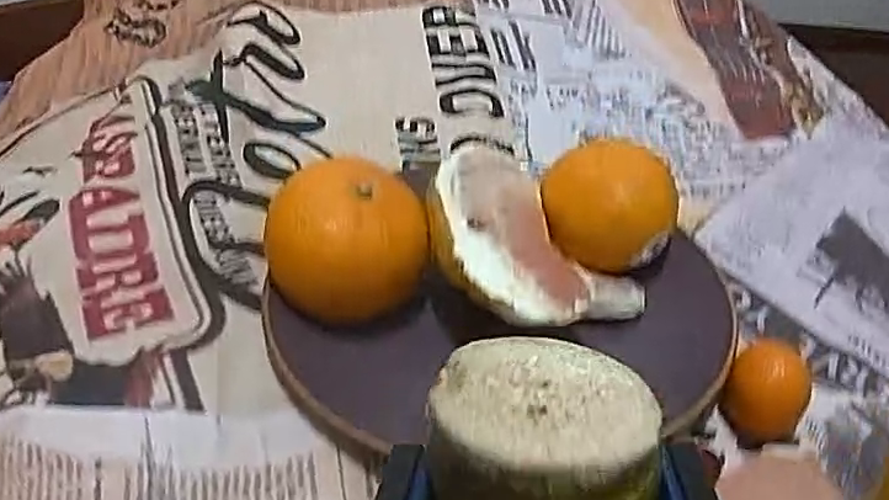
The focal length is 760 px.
Operator: Stitching this image onto the left end of a panorama, would the newspaper-print cloth at (31, 421) sit nearer the stitch line than the far edge?
Robot: no
Operator: Pushing it away from the image centre, which direction does the newspaper-print cloth at (31, 421) go: right or left?
Robot: left
